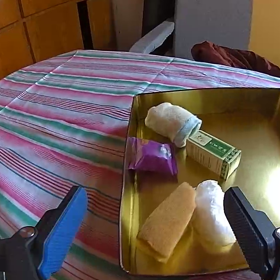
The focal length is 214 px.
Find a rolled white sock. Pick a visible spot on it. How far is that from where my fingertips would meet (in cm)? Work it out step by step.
Where the fingertips would meet: at (153, 185), depth: about 13.1 cm
Rolled white sock: at (173, 119), depth: about 30.4 cm
Forward = object depth - fingertip depth = 30.4 - 13.1 = 17.3 cm
Right of the fingertips: about 2.8 cm
Down from the fingertips: about -5.0 cm
Total distance = sqrt(forward^2 + right^2 + down^2) = sqrt(17.3^2 + 2.8^2 + (-5.0)^2) = 18.2 cm
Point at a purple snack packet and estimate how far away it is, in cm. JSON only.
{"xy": [154, 160], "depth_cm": 26.1}
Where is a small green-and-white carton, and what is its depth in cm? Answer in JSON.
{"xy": [213, 153], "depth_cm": 25.7}
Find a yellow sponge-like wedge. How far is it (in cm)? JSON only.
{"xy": [168, 224], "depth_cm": 16.5}
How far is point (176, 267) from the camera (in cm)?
18.2
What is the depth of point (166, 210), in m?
0.174
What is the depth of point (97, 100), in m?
0.425
